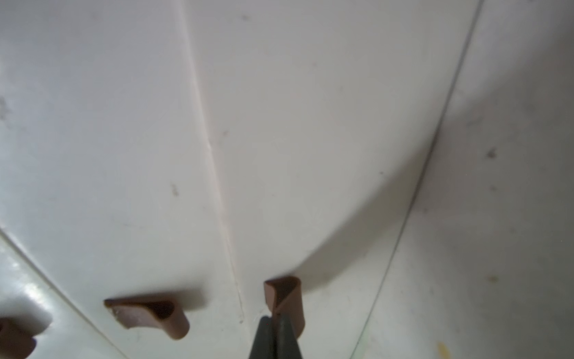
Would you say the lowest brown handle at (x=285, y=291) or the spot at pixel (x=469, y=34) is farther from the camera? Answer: Probably the lowest brown handle at (x=285, y=291).
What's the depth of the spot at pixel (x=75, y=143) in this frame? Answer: 6.1 centimetres, roughly.
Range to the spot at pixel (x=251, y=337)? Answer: Somewhere near 14.5 centimetres.
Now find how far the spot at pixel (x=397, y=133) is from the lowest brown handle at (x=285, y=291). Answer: Close to 8.1 centimetres.
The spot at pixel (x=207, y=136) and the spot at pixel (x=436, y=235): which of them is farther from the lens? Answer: The spot at pixel (x=436, y=235) is the more distant one.
